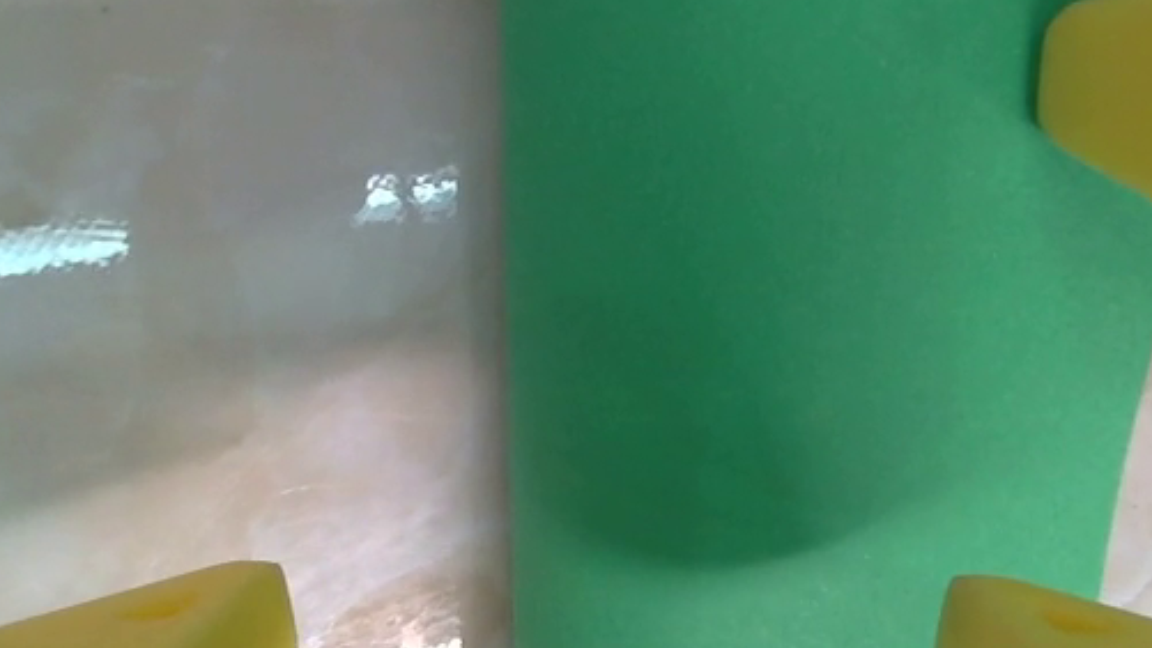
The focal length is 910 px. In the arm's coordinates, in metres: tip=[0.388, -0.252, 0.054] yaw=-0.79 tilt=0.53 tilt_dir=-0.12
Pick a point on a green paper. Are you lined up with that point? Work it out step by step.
Green paper: at (810, 184)
Spot straight below the gripper: (528, 516)
Error right in the picture ≈ 0.032 m
Error up in the picture ≈ 0.043 m
Picture right, in the arm's axes = (cos(yaw), sin(yaw)) = (cos(-0.79), sin(-0.79)) = (0.704, -0.710)
Picture up, in the arm's axes = (-sin(yaw), cos(yaw)) = (0.710, 0.704)
Move = error right * picture right + error up * picture up = 0.032 * (0.704, -0.710) + 0.043 * (0.710, 0.704) = (0.053, 0.008) m
Goal = tip + move = (0.388, -0.252) + (0.053, 0.008) = (0.441, -0.244) m
Distance to move = sqrt(0.053^2 + 0.008^2) = 0.054 m
Lined up (within 0.02 m)? 0.054 >= 0.02, so no
